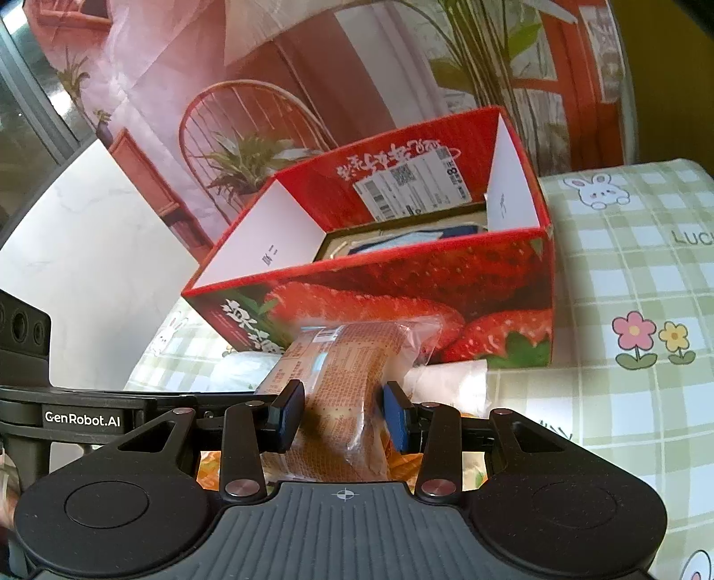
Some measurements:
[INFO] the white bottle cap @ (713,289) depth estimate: Not in frame
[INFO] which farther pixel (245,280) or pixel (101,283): Pixel (101,283)
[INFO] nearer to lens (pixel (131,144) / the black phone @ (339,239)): Not in the image
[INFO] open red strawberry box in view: True
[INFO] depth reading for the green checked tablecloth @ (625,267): 8.9 inches
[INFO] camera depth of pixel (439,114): 18.0 inches
